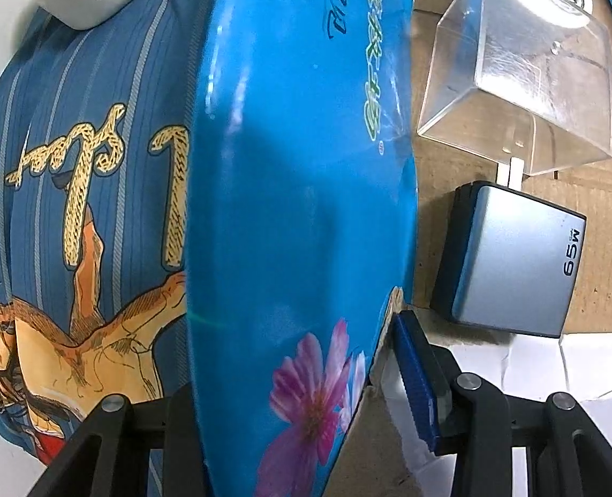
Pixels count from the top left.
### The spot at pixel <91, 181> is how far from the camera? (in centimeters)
~36.5 cm

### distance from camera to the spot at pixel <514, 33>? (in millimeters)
~205 mm

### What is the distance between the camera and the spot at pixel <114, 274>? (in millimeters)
~369 mm

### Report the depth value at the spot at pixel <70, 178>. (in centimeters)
~36.6 cm

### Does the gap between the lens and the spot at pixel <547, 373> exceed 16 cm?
yep

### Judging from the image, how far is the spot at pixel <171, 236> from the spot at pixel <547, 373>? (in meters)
~0.519 m

